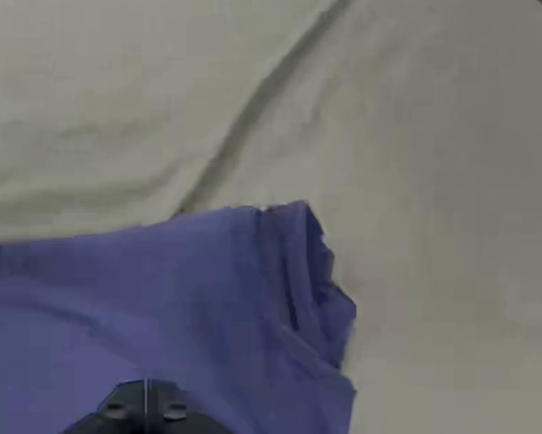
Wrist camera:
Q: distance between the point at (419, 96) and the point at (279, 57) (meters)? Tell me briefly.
Approximately 0.182 meters.
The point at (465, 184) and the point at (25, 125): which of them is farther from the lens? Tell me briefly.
The more distant is the point at (25, 125).
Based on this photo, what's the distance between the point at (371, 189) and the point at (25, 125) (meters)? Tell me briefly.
Roughly 0.416 meters.
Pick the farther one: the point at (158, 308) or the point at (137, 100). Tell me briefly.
It's the point at (137, 100).
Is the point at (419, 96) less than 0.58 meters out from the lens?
Yes
